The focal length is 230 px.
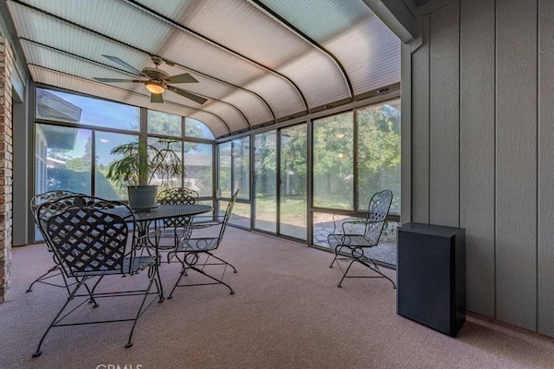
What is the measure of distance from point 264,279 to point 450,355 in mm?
1741

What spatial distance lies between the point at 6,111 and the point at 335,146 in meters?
3.85

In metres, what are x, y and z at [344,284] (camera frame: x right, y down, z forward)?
(0.73, 1.08, 2.50)

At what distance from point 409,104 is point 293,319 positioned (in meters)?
2.21

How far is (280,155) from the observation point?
468cm

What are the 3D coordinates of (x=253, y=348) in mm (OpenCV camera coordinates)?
(-157, 1092, 1561)

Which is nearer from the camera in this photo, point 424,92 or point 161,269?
point 424,92

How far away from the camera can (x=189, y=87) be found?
13.6 ft

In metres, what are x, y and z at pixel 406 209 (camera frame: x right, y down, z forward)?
(1.27, 0.24, 2.21)

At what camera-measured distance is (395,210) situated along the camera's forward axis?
2972 mm

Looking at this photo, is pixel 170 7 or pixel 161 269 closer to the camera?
pixel 170 7

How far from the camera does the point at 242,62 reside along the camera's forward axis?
3.24 meters

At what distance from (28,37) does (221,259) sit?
12.2 ft

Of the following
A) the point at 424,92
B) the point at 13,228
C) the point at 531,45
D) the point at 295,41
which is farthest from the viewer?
the point at 13,228

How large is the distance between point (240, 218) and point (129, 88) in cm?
347

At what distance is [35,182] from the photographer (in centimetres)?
422

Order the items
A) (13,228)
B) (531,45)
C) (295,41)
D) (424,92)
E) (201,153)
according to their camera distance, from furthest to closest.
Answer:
1. (201,153)
2. (13,228)
3. (295,41)
4. (424,92)
5. (531,45)

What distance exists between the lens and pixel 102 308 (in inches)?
82.2

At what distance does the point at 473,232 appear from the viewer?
1.87m

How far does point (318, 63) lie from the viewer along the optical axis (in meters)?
3.17

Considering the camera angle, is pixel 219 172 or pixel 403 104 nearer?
pixel 403 104

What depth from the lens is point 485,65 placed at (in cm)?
180

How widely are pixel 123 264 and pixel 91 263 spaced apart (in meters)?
0.21
